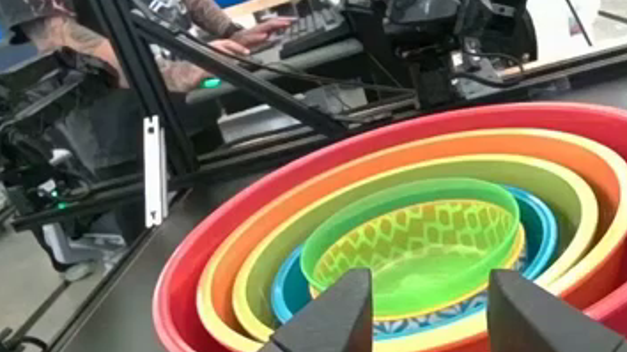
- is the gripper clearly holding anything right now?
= No, its fingers are open in front of the nested bowls and nothing is clearly gripped.
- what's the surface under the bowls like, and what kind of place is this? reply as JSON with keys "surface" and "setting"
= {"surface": "dark tabletop", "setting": "indoor robot workspace with a person at a keyboard in the background"}
- how far is the bright green bowl at pixel x=411, y=252 away from the gripper tips
Answer in inches. Roughly is fine.
= 9
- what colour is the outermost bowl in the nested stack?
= The outermost bowl is red.
